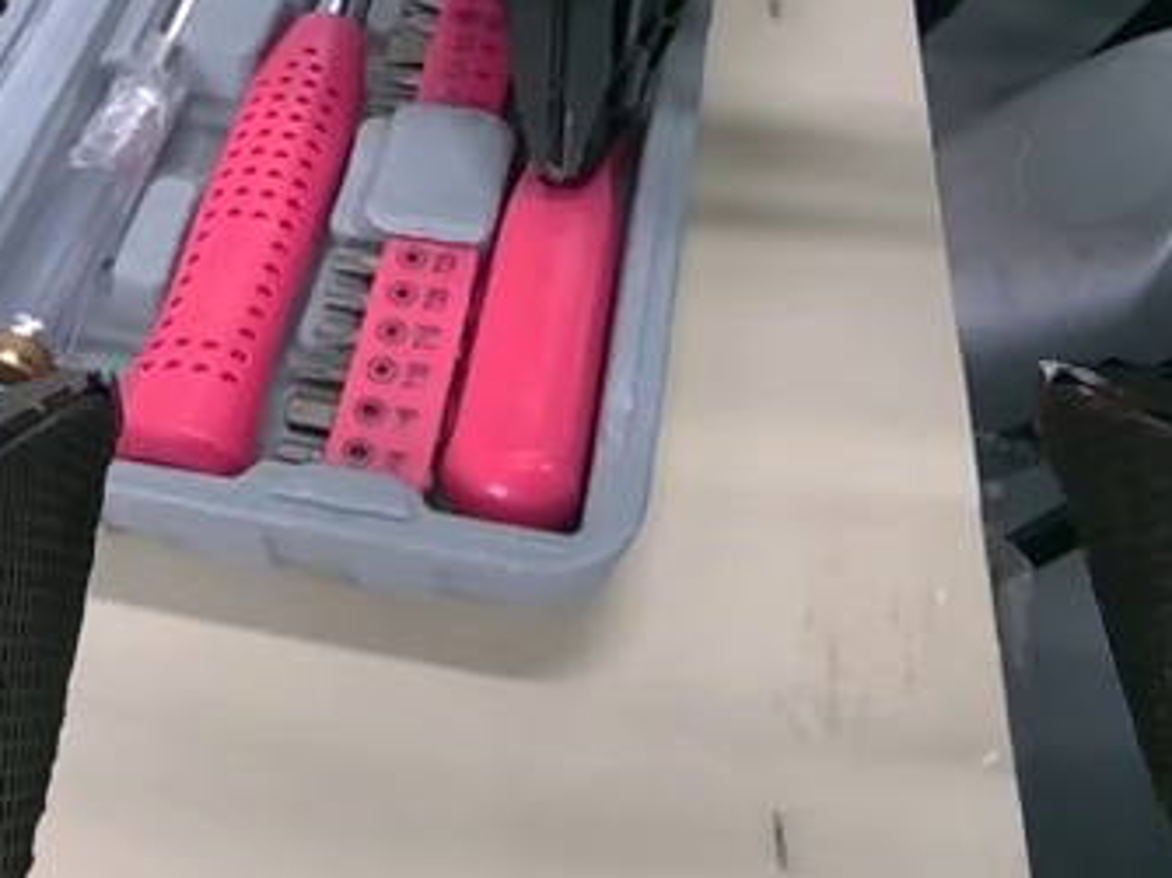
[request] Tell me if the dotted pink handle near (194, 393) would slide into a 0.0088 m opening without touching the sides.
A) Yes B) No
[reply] B
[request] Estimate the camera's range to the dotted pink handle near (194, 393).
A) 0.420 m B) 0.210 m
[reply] B
